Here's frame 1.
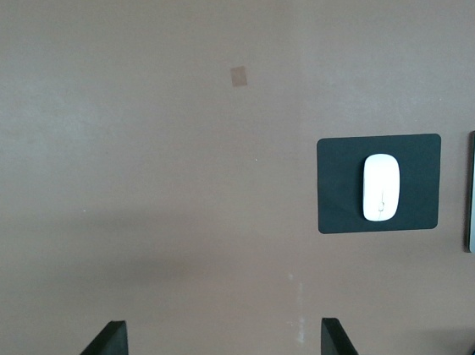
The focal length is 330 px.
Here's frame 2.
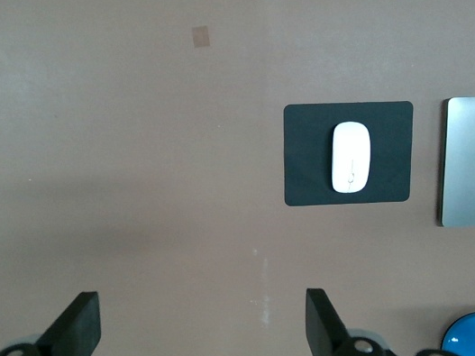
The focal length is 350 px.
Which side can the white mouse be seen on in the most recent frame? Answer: right
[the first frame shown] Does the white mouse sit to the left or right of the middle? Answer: right
